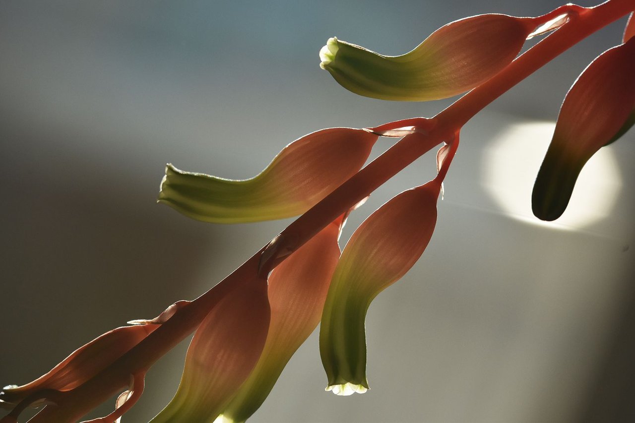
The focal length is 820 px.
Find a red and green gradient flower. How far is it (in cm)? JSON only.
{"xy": [430, 60], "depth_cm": 8.1}
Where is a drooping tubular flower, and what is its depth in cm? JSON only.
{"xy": [374, 274], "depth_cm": 7.9}
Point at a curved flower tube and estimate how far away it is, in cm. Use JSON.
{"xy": [272, 183], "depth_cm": 8.1}
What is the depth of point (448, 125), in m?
0.08
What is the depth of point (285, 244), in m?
0.08
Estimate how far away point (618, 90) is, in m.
0.07
